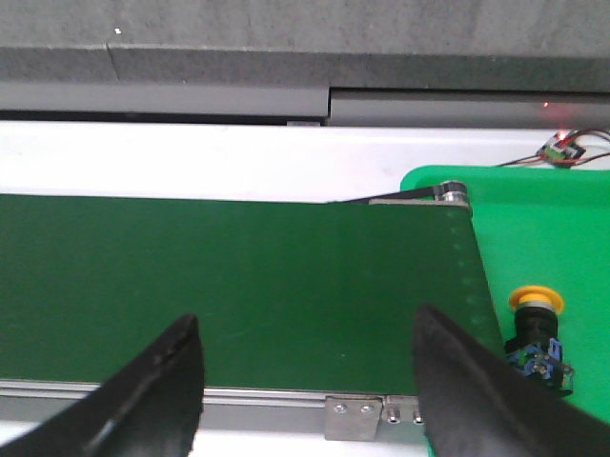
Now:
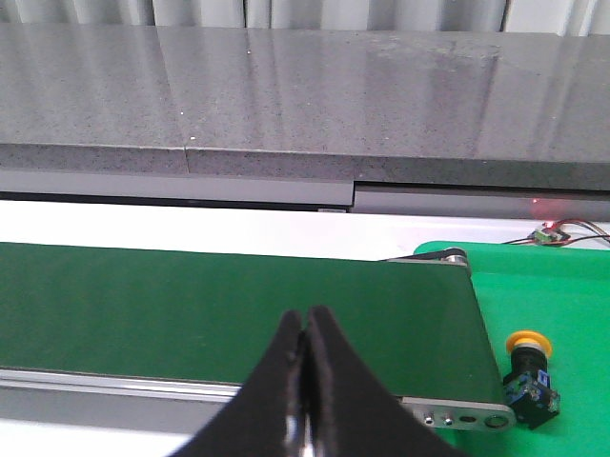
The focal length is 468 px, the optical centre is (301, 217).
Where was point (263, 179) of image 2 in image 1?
[215, 86]
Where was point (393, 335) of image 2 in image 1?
[375, 308]
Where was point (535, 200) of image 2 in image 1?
[547, 103]
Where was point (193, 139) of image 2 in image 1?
[117, 32]
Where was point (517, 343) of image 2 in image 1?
[523, 299]
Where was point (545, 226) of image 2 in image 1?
[558, 138]
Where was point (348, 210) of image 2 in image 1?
[323, 123]
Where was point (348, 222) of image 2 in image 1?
[323, 139]
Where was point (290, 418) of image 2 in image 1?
on the gripper
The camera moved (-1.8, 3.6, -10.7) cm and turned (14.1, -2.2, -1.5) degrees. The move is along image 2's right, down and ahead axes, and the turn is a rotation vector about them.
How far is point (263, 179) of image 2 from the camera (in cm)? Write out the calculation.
Same point in image 1: (215, 86)
Lens distortion: small
Corrected for the turn = (215, 86) rotated by (-14.1, 2.2, 1.5) degrees = (238, 203)
Shift in x = 238 - 263 = -25 px
Pixels from centre = 238 - 301 = -63 px
Depth = (focal length * move right - pixels from centre * move ahead) / shift = (468 * (-1.8) - (-63) * (-10.7)) / (-25) = (-842.4 - 674.1) / (-25) = -1516.5 / (-25) = 60.7 cm
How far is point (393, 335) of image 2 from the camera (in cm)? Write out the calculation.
Same point in image 1: (375, 308)
Lens distortion: small
Corrected for the turn = (375, 308) rotated by (-14.1, 2.2, 1.5) degrees = (396, 440)
Shift in y = 440 - 335 = 105 px
Pixels from centre = 440 - 217 = 223 px
Depth = (focal length * move down - pixels from centre * move ahead) / shift = (468 * 3.6 - 223 * (-10.7)) / 105 = (1684.8 - (-2386.1)) / 105 = 4070.9 / 105 = 38.8 cm
